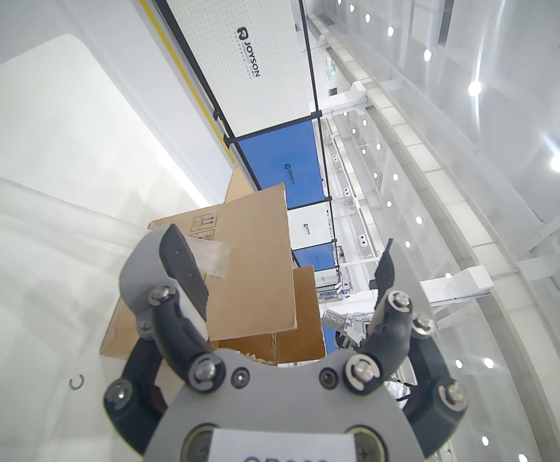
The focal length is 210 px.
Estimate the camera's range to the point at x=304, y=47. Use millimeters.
about 1936 mm
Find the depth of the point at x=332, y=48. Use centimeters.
about 764.4 cm
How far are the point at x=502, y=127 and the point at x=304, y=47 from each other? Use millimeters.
about 4153 mm
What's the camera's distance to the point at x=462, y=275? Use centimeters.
about 412.9 cm
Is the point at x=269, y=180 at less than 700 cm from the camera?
yes
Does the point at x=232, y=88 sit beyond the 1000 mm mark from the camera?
yes
